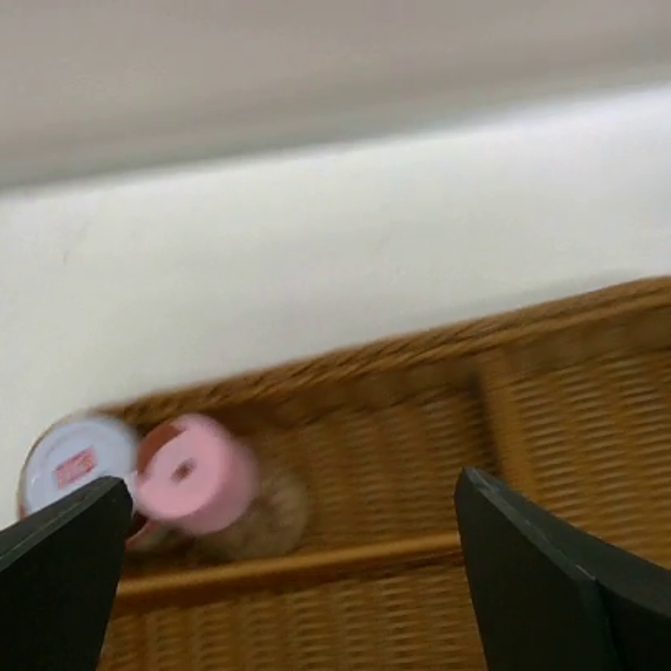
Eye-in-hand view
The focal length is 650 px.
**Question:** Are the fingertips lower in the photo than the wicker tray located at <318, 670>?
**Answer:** no

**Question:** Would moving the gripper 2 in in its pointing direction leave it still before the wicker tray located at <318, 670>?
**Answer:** no

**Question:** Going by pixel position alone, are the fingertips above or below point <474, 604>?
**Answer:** above

